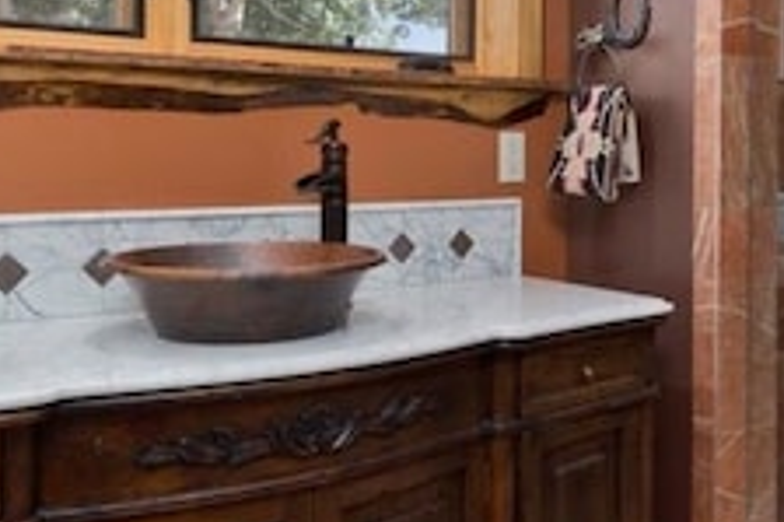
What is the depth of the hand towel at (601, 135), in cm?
223.4
